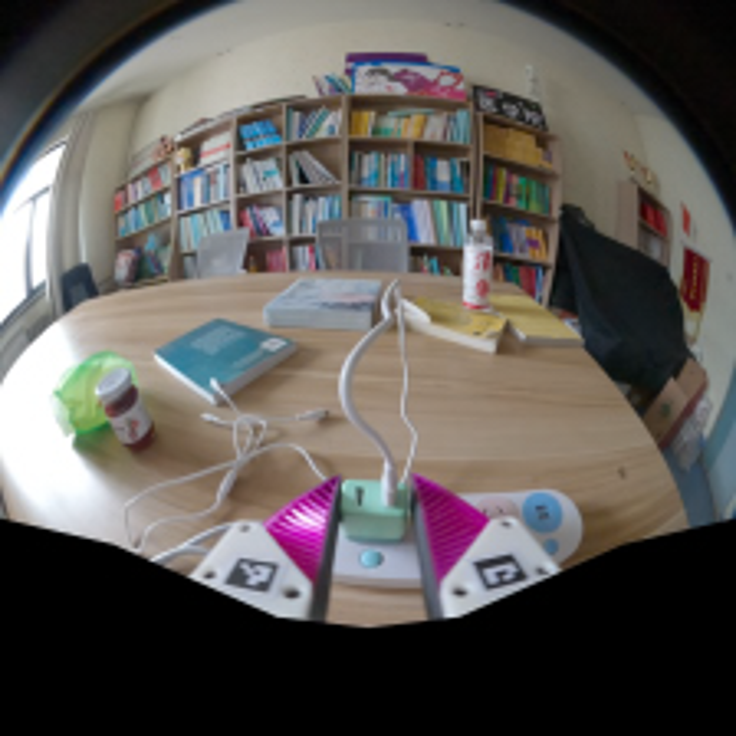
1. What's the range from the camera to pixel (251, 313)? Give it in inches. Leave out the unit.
24.2
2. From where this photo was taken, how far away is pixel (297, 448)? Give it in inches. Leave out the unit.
11.2
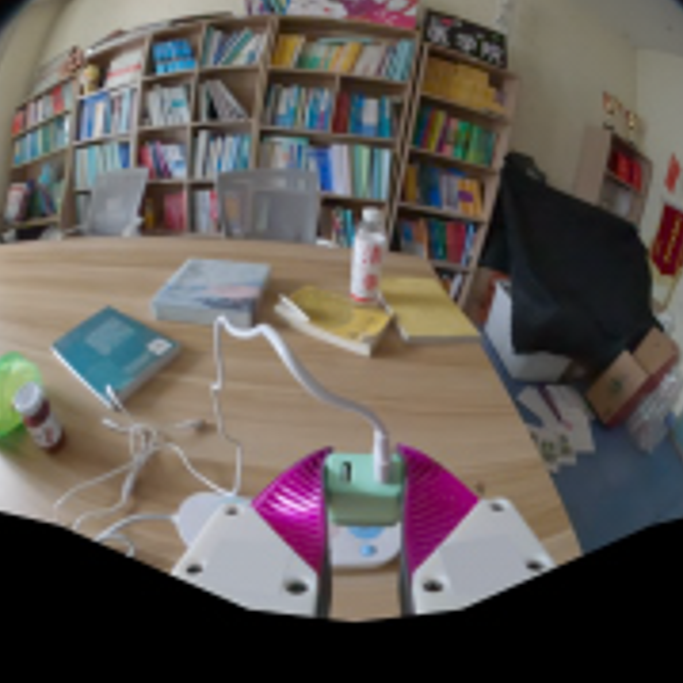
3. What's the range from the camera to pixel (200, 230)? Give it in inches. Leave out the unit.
72.4
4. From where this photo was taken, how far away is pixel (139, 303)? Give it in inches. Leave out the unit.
24.6
